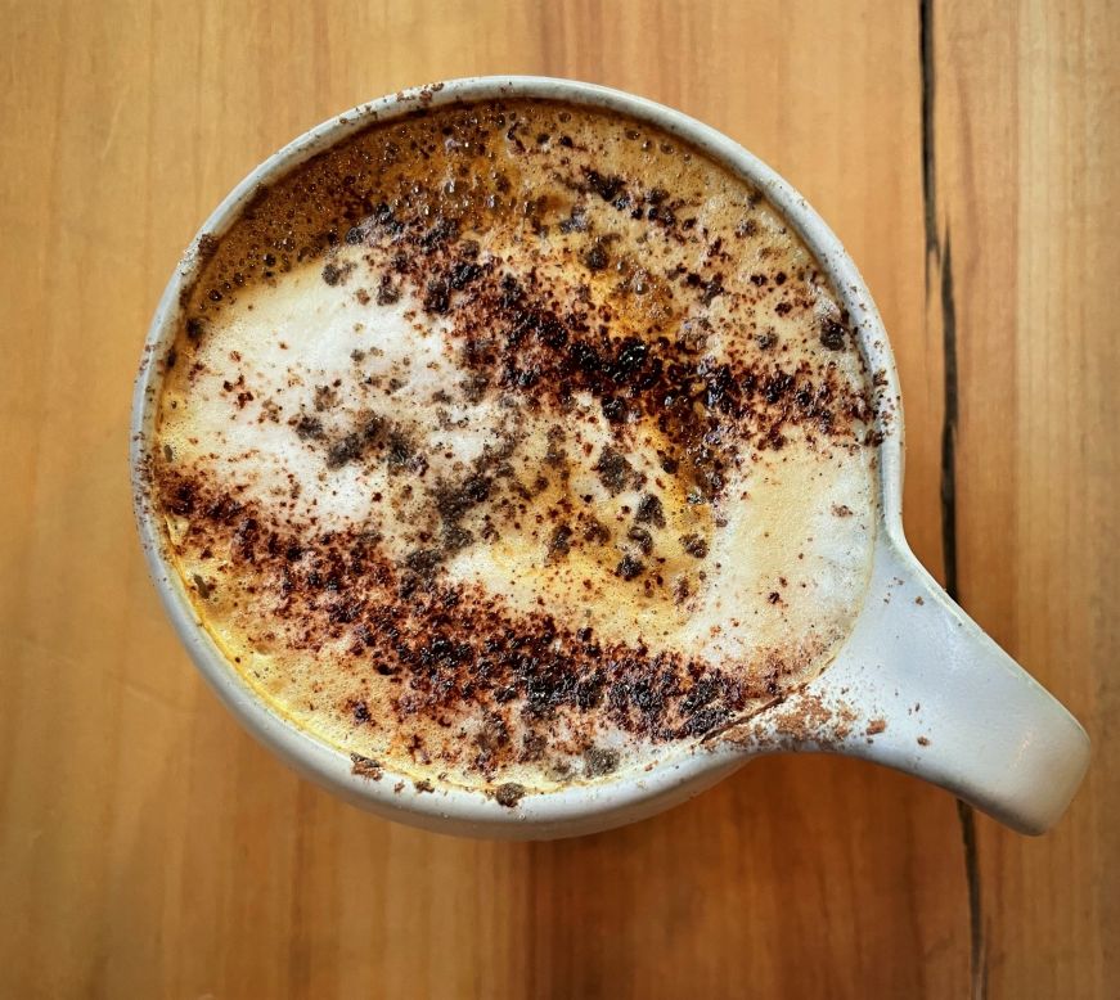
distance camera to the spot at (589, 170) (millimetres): 230
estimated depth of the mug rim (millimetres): 209
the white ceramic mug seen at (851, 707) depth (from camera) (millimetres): 207
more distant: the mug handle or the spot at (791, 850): spot at (791, 850)
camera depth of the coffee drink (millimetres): 226
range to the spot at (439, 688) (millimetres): 219
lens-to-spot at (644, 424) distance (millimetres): 226
